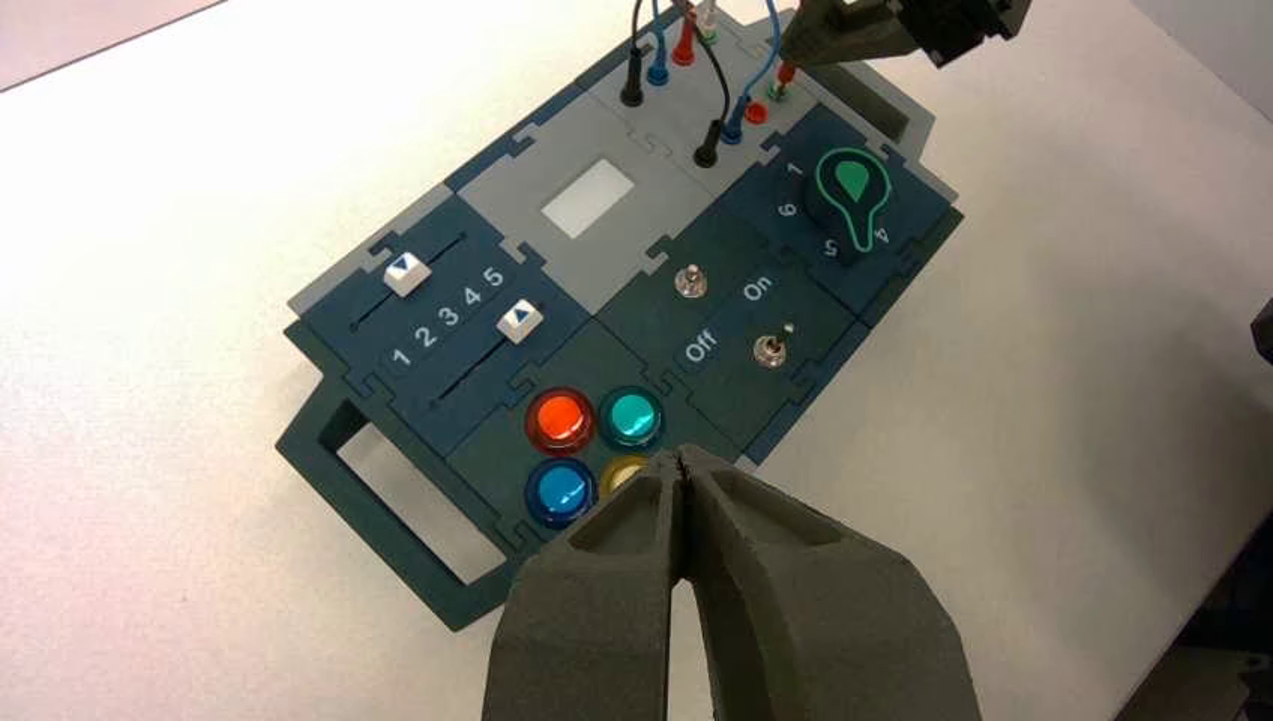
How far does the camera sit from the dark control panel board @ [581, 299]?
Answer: 33.0 centimetres
